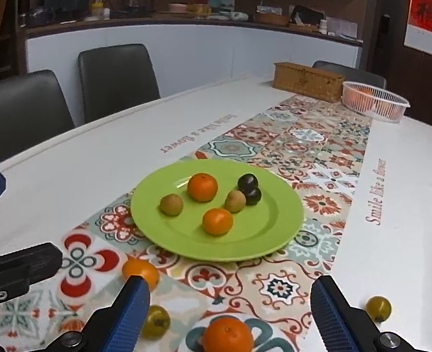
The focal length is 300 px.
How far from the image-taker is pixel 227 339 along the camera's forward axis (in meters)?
0.20

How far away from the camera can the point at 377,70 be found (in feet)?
6.61

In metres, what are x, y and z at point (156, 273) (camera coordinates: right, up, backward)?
(-0.056, -0.089, -0.263)

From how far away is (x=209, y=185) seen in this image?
1.269 ft

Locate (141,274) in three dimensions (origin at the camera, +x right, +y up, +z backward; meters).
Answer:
(-0.069, -0.088, -0.256)

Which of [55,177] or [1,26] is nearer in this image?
[55,177]

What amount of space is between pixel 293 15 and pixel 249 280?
2.17 metres

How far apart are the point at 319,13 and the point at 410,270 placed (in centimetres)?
211.6

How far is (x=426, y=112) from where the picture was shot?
1902 millimetres

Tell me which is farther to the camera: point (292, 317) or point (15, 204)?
point (15, 204)

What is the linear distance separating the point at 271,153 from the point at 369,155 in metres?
0.24

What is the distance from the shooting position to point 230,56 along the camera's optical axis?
204.3 cm

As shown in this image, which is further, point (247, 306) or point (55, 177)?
point (55, 177)

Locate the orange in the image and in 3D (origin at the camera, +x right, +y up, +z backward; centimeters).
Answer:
[228, 341], at (0.8, -12.1, -19.5)

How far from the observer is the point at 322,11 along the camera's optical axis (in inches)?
74.09

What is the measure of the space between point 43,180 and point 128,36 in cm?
103.4

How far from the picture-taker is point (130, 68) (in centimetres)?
120.8

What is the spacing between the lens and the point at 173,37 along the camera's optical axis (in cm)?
148.9
